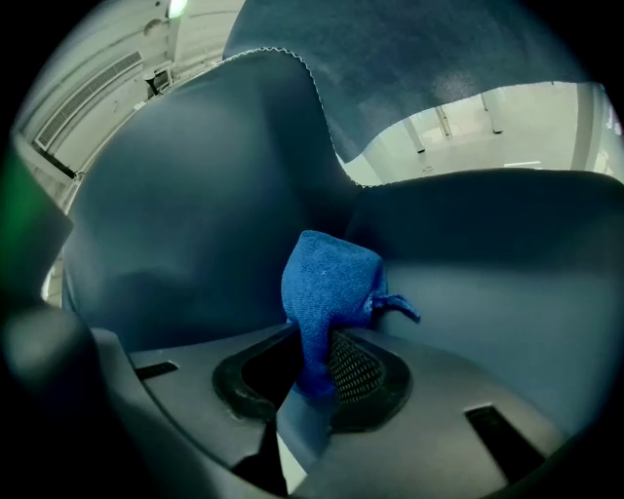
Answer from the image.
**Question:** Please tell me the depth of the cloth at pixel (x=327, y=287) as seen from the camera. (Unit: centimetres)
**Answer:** 10.2 cm

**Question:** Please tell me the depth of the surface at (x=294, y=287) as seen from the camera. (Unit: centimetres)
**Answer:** 10.8 cm

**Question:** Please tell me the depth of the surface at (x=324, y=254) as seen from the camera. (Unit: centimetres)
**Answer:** 11.8 cm

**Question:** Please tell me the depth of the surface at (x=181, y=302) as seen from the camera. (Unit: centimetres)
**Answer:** 10.7 cm

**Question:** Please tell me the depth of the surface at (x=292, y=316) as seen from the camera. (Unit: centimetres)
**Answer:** 10.2 cm

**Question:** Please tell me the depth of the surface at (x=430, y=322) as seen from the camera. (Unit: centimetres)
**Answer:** 9.2 cm

